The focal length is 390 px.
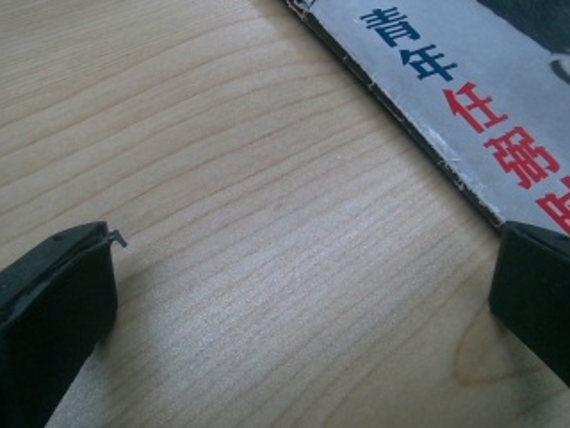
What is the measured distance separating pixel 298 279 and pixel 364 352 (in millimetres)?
23

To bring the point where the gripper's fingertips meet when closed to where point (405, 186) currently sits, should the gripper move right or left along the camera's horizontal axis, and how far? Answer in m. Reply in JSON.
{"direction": "right", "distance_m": 0.032}

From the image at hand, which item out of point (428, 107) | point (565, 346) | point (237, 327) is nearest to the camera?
point (565, 346)

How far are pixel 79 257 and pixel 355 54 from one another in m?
0.106

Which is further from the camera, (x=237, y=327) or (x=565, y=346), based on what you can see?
(x=237, y=327)

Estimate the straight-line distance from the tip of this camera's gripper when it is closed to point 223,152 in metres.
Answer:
0.034

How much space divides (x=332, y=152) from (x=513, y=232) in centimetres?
5.4

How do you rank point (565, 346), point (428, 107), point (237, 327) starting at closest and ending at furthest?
point (565, 346) < point (237, 327) < point (428, 107)

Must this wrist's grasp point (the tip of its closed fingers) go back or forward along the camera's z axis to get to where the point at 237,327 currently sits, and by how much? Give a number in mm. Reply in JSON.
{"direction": "back", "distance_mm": 20}

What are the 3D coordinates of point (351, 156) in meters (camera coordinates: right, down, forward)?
(0.020, -0.017, 0.117)

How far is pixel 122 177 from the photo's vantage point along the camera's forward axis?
110 mm

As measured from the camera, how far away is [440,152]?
11.5cm

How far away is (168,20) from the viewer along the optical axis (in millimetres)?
140

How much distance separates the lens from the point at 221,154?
0.378ft

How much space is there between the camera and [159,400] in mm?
85

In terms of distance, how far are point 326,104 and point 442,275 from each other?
0.063 meters

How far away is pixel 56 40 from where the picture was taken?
0.133 meters

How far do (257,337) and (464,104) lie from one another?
94 mm

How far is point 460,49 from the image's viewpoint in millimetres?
134

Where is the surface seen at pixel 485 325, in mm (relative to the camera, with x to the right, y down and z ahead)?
(49, 27, 97)

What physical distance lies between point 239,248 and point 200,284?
1.4 cm

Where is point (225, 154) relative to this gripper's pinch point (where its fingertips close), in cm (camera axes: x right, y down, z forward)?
(-2.1, -2.5, 0.1)

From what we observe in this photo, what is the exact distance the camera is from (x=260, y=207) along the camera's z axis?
10.8 cm

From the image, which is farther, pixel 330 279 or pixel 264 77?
pixel 264 77

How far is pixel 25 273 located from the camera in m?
0.061

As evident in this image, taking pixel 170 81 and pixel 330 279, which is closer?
pixel 330 279

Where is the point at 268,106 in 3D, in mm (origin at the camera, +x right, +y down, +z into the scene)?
(-6, -35, 124)
